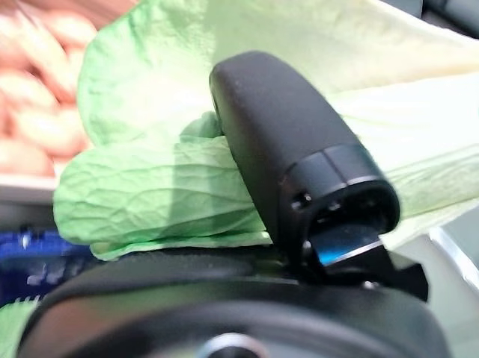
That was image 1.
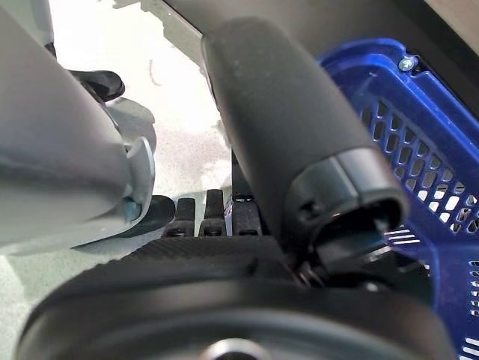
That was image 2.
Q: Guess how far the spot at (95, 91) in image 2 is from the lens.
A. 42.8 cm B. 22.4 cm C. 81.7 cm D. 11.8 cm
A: A
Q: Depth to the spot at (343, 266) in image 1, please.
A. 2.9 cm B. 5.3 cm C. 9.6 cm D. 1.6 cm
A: B
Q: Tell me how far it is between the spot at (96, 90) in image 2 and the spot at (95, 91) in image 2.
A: 0.6 cm
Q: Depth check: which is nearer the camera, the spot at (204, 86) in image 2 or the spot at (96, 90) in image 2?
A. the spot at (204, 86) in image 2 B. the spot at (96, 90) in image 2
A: B
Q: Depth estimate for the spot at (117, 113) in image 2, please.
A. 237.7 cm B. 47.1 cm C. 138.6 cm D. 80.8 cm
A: B
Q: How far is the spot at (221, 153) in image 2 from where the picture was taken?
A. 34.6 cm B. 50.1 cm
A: B
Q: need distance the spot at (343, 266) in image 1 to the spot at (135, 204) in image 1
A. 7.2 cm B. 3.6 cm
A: A
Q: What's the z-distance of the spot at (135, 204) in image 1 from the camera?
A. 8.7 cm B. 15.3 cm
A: A
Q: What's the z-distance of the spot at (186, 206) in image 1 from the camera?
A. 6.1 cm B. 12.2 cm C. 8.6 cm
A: C
